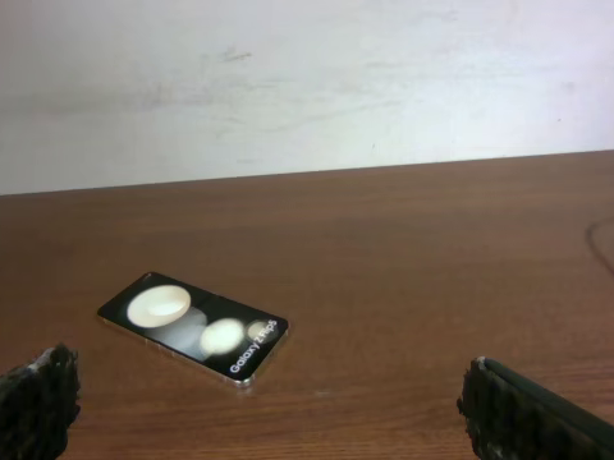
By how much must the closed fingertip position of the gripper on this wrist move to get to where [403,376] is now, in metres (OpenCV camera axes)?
(0.076, 0.071, 0.206)

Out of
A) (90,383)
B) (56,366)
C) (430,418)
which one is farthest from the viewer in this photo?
(90,383)

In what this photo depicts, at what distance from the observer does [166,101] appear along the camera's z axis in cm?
56.0

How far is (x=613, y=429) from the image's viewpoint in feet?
0.219

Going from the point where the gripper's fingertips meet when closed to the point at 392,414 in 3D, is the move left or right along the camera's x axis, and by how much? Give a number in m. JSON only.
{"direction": "right", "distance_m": 0.063}

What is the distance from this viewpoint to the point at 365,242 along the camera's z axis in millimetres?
455

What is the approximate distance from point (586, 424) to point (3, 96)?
0.695 metres

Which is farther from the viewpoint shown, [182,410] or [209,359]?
[209,359]

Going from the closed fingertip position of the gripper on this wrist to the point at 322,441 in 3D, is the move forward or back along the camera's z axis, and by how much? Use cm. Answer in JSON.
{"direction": "forward", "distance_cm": 16.5}

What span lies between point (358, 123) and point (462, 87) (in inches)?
5.73

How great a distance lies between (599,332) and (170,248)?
1.316 ft

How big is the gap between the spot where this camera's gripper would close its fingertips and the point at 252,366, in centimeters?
22.6

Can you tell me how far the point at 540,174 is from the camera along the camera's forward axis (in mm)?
580

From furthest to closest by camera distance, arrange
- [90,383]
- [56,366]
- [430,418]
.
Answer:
[90,383] → [430,418] → [56,366]

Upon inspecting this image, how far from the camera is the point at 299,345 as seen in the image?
0.329m

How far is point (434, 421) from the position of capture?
0.270m

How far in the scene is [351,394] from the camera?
0.289m

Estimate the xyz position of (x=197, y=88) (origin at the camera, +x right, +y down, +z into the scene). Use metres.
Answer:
(-0.149, -0.192, 0.555)

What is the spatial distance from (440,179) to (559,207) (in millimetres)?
144

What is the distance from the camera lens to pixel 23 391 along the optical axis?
72 mm

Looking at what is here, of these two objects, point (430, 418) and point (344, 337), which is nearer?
point (430, 418)

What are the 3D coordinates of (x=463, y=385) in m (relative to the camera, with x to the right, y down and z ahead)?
(0.106, 0.105, 0.288)

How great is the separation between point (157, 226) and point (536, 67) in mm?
539

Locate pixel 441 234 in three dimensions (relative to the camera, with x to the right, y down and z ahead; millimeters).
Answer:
(145, 5, 461)

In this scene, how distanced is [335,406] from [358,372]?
0.034 m

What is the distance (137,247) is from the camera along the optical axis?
46.3 centimetres
